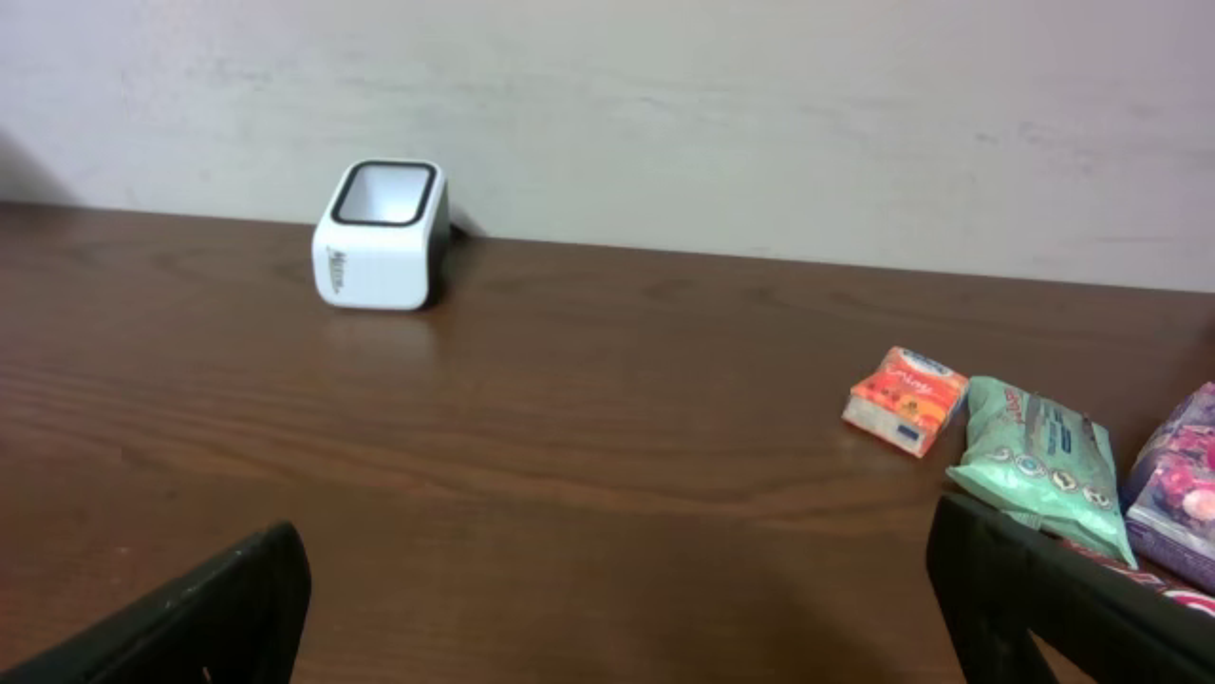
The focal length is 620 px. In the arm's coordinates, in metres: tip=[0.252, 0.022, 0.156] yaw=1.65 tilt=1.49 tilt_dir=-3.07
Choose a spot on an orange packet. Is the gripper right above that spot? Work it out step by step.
Orange packet: pixel (904, 399)
Spot straight below the gripper: below the image
Offset right in the image: about 0.192 m
Offset up in the image: about 0.248 m
Image right, in the arm's axes = (cos(yaw), sin(yaw)) = (cos(1.65), sin(1.65)) = (-0.079, 0.997)
Image up, in the arm's axes = (-sin(yaw), cos(yaw)) = (-0.997, -0.079)
Move = offset right * image right + offset up * image up = 0.192 * (-0.079, 0.997) + 0.248 * (-0.997, -0.079) = (-0.262, 0.172) m
New position = tip + move = (0.252, 0.022) + (-0.262, 0.172) = (-0.010, 0.194) m
Length of the move = sqrt((-0.262)^2 + 0.172^2) = 0.313 m
Lined up (within 0.02 m)? 0.313 >= 0.02, so no
